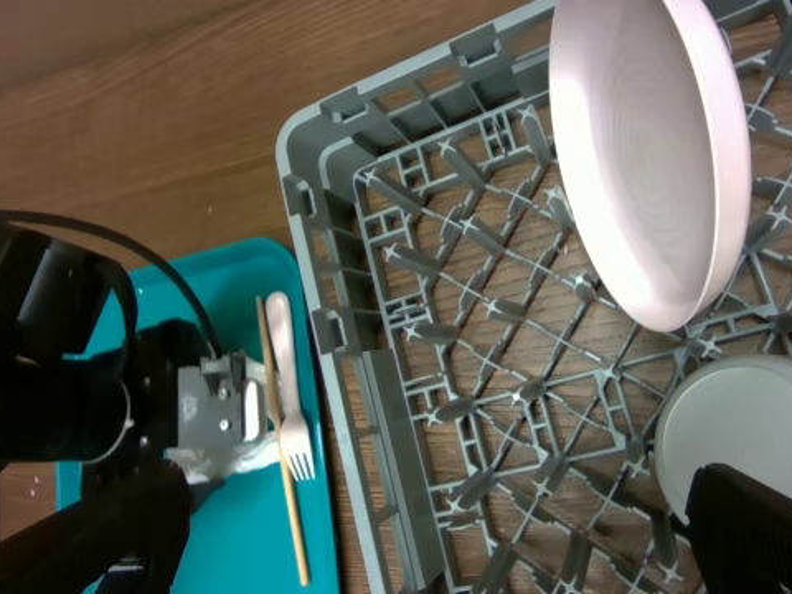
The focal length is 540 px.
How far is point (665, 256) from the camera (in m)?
0.280
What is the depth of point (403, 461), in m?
0.371
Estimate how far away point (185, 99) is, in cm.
53.4
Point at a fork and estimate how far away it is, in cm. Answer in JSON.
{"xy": [297, 451], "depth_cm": 43.5}
